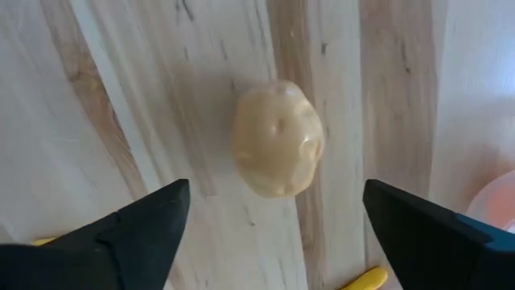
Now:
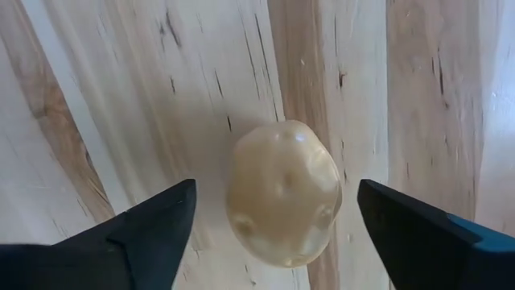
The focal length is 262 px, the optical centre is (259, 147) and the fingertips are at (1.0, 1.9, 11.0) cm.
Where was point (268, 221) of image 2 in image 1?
[265, 160]
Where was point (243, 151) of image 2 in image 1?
[243, 104]
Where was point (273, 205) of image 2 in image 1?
[269, 146]
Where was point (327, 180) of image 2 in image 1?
[312, 126]
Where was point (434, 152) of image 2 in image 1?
[398, 109]
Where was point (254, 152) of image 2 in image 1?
[253, 105]
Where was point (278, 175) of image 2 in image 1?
[272, 120]
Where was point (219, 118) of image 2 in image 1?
[224, 80]
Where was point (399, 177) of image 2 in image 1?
[371, 129]
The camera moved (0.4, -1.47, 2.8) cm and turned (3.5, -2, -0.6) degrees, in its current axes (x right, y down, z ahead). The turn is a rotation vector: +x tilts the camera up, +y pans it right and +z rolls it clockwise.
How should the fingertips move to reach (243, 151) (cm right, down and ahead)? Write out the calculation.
Match in image 1: (243, 104)
Lens distortion: small
Corrected for the turn = (243, 104) rotated by (-3.5, 2, 0.6) degrees = (253, 120)
Shift in y = 120 - 151 = -31 px
Pixels from centre = 120 - 147 = -27 px
Depth = (focal length * move down - pixels from centre * move ahead) / shift = (262 * (-1.47) - (-27) * 2.8) / (-31) = (-385.14 - (-75.6)) / (-31) = -309.54 / (-31) = 10.0 cm
Right of the camera = (x - centre x) * depth / focal length = (243 - 259) * 10.0 / 262 = -0.6 cm
Down from the camera = (y - centre y) * depth / focal length = (151 - 147) * 10.0 / 262 = 0.2 cm
Offset = (right, down, depth) - fingertips = (-0.6, 0.2, 10.0) - (1.0, 1.9, 11.0) = (-1.6, -1.7, -1.0) cm
Would closing now pinch that exact spot? no
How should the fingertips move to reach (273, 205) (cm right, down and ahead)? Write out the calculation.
Match in image 1: (269, 146)
Lens distortion: small
Corrected for the turn = (269, 146) rotated by (-3.5, 2, 0.6) degrees = (278, 162)
Shift in y = 162 - 205 = -43 px
Pixels from centre = 162 - 147 = 15 px
Depth = (focal length * move down - pixels from centre * move ahead) / shift = (262 * (-1.47) - 15 * 2.8) / (-43) = (-385.14 - 42) / (-43) = -427.14 / (-43) = 9.9 cm
Right of the camera = (x - centre x) * depth / focal length = (273 - 259) * 9.9 / 262 = 0.5 cm
Down from the camera = (y - centre y) * depth / focal length = (205 - 147) * 9.9 / 262 = 2.2 cm
Offset = (right, down, depth) - fingertips = (0.5, 2.2, 9.9) - (1.0, 1.9, 11.0) = (-0.5, 0.3, -1.1) cm
Would closing now pinch that exact spot? yes
